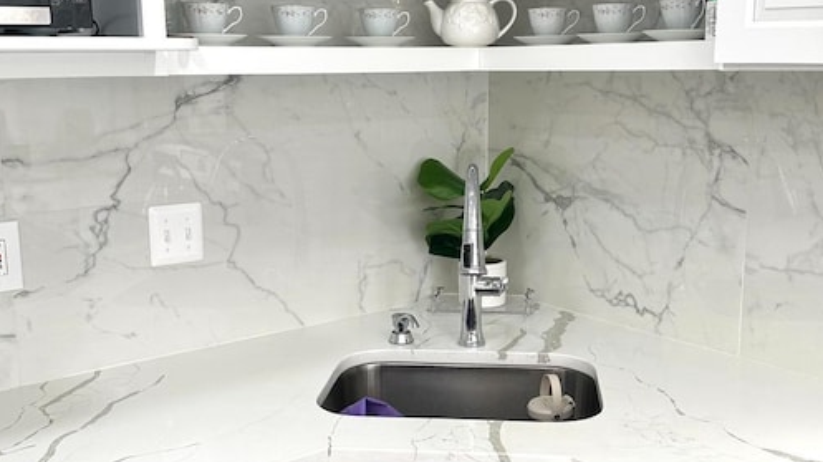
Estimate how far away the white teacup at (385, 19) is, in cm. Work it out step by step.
Opposite edges: (360, 22), (410, 22)
Real span ≈ 10.3 cm
Span in pixels = 410 − 360 = 50 px
Focal length ≈ 1010 px
Depth = focal length × real span ÷ span in pixels = 1010 × 10.3 ÷ 50 = 208.1 cm
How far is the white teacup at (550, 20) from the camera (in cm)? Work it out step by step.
Opposite edges: (527, 15), (580, 16)
Real span ≈ 10.9 cm
Span in pixels = √((580 − 527)² + (16 − 15)²) = 53 px
Depth = focal length × real span ÷ span in pixels = 1010 × 10.9 ÷ 53 = 207.7 cm
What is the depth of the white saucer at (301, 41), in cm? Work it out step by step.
Opposite edges: (262, 39), (332, 39)
Real span ≈ 13.4 cm
Span in pixels = 332 − 262 = 70 px
Depth = focal length × real span ÷ span in pixels = 1010 × 13.4 ÷ 70 = 193.3 cm
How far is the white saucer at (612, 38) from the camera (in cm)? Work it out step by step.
Opposite edges: (578, 39), (645, 37)
Real span ≈ 13.1 cm
Span in pixels = √((645 − 578)² + (39 − 37)²) = 67 px
Depth = focal length × real span ÷ span in pixels = 1010 × 13.1 ÷ 67 = 197.5 cm
